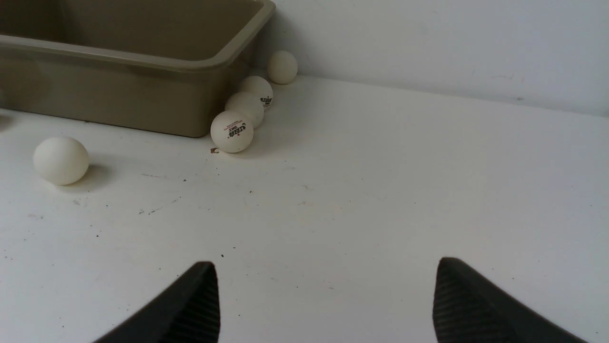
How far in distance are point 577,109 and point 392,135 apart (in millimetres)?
282

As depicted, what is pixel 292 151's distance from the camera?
434mm

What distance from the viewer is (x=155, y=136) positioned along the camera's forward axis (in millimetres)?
435

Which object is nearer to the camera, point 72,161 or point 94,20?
point 72,161

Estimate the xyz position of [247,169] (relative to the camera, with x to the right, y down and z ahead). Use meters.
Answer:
(-0.062, -0.009, 0.404)

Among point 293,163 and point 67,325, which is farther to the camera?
point 293,163

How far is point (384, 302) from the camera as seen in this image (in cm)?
29.5

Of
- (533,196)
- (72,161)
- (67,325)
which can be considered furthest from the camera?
(533,196)

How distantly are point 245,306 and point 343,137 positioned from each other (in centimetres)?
23.3

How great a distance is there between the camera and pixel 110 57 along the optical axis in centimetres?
35.9

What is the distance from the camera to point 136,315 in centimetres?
8.8

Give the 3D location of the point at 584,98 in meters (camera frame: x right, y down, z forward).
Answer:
(0.351, -0.105, 0.561)

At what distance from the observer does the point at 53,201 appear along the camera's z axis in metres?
0.348

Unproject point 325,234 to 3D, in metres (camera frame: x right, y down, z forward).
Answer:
(0.009, 0.044, 0.343)

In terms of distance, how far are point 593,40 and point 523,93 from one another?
95 mm

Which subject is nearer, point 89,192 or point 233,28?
point 89,192

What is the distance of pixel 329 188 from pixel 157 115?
0.180 metres

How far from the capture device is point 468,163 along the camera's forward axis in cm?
44.3

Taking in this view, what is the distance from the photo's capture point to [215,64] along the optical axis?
1.192ft

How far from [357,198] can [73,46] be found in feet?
0.906

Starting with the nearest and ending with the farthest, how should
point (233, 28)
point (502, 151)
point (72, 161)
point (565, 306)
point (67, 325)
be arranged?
point (67, 325) < point (565, 306) < point (72, 161) < point (502, 151) < point (233, 28)

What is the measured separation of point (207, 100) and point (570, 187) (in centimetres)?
35.9

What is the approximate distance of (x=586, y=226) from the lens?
1.236 ft
